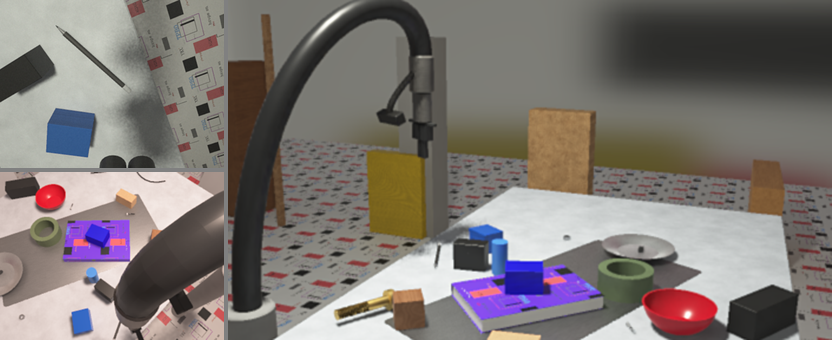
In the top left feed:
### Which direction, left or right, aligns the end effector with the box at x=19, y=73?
left

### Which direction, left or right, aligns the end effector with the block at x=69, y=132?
left

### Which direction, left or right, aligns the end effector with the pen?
left

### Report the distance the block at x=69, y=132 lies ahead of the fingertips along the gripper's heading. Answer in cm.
approximately 17.6 cm

